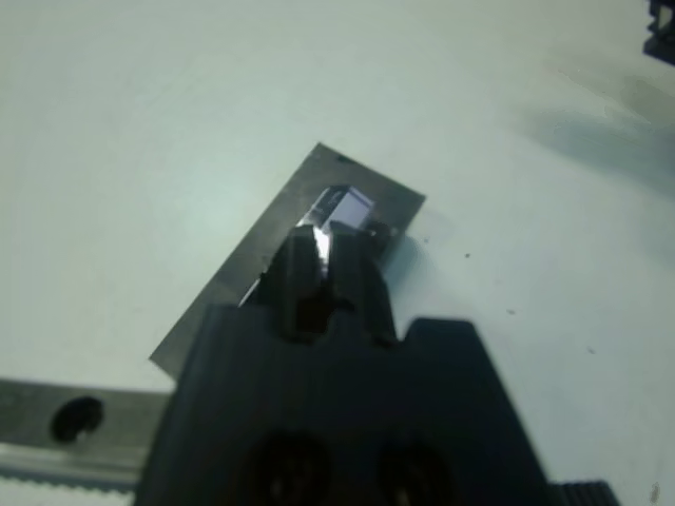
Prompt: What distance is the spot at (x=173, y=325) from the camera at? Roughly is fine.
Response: Roughly 0.14 m.

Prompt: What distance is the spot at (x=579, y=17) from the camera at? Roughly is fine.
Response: Roughly 0.22 m.

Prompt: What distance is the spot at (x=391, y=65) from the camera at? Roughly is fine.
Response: Roughly 0.20 m.

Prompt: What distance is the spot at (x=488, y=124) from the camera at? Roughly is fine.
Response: Roughly 0.18 m.

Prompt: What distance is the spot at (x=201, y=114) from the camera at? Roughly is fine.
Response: Roughly 0.19 m.

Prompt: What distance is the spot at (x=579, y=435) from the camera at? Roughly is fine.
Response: Roughly 0.12 m.

